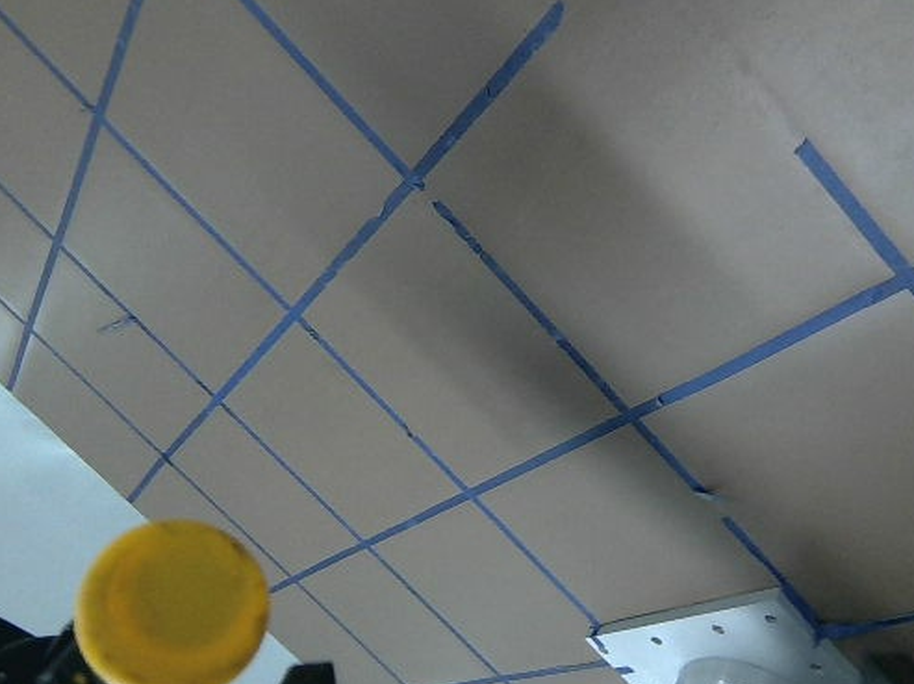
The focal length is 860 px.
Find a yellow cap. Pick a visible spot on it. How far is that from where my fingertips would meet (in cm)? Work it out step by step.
Where the fingertips would meet: pixel (593, 677), depth: about 16.0 cm
Yellow cap: pixel (169, 618), depth: about 25.0 cm
Ahead = object depth - fingertip depth = 25.0 - 16.0 = 9.0 cm
Right of the fingertips: about -11.7 cm
Down from the fingertips: about 1.5 cm
Distance = sqrt(ahead^2 + right^2 + down^2) = sqrt(9.0^2 + (-11.7)^2 + 1.5^2) = 14.8 cm
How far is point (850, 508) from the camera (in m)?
0.61
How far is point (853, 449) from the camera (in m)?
0.58
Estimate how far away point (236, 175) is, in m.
0.72
